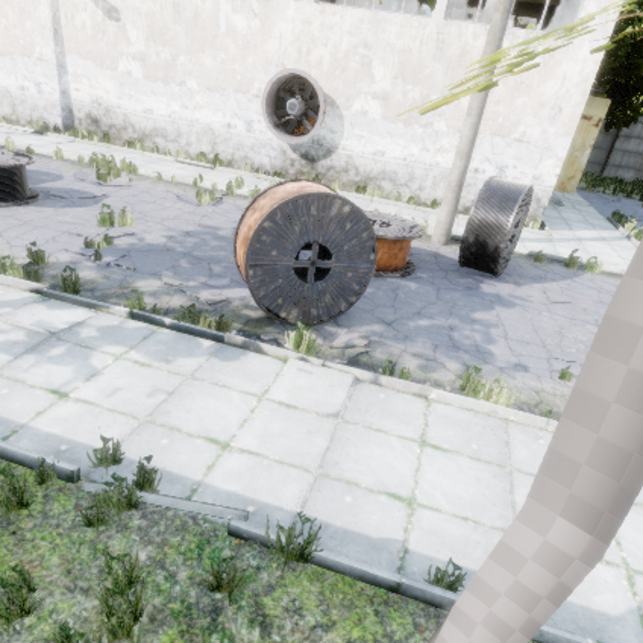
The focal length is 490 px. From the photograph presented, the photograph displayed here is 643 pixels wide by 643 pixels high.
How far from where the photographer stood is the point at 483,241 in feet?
35.5

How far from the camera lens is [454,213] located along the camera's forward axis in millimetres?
13392

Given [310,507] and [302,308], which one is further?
[302,308]

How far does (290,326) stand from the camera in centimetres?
782

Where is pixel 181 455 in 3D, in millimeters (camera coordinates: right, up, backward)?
(-1431, -1384, -4794)

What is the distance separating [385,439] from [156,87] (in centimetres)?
1806

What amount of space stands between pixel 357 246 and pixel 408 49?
11657mm

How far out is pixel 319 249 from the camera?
810 centimetres

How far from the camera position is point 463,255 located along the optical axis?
1131 cm

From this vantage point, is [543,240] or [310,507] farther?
[543,240]

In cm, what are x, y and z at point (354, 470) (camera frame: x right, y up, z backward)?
(34, -159, -495)

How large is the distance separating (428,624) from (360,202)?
1511 cm

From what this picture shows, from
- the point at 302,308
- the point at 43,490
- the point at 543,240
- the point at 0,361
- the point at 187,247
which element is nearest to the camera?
the point at 43,490

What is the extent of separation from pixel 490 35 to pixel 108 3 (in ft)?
45.5

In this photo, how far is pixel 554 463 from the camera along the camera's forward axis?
1.26 meters

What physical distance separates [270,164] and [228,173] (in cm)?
163

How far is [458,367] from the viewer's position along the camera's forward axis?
290 inches

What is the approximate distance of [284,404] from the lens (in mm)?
5865

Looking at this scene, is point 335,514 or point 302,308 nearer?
point 335,514

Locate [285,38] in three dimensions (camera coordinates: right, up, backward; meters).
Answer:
(-1.20, 9.20, -17.23)

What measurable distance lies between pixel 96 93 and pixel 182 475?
19.7 m

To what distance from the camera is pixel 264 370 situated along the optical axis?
6499mm

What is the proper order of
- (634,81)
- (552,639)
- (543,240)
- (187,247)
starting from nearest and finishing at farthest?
(552,639) < (187,247) < (543,240) < (634,81)
